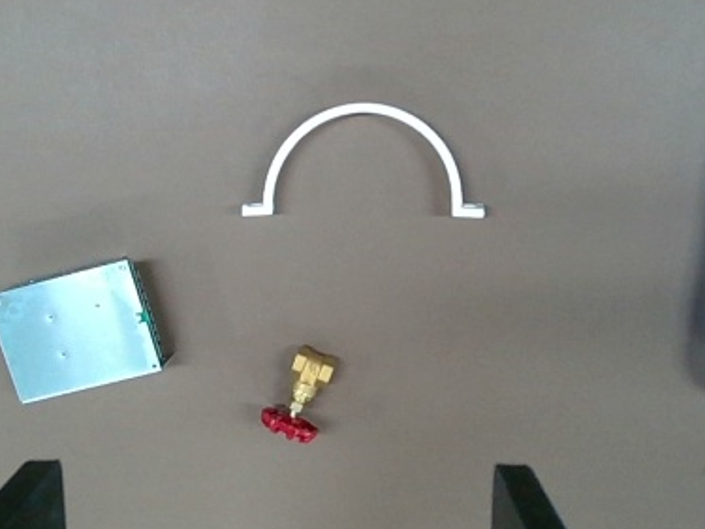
Find the distance between the surface at x=12, y=388 and the surface at x=403, y=524. (in inches) No need to be exact. Say it as you would aloud.
Answer: Fifteen inches
Who's closer to the camera, the surface at x=179, y=23 or the surface at x=403, y=524?
Answer: The surface at x=179, y=23
I want to know how far the surface at x=662, y=70 is from the camera. (in inches) No need to be exact. Say it as you would aloud.
Answer: Twenty-three inches
Depth estimate for the surface at x=93, y=499, please. (in inches) No need to be exact. Say it as you would aloud.
Answer: Twenty-seven inches
Estimate the distance from the camera to the surface at x=574, y=266. (in inches) No need to be exact. Say it as you would aloud.
Answer: Twenty-five inches
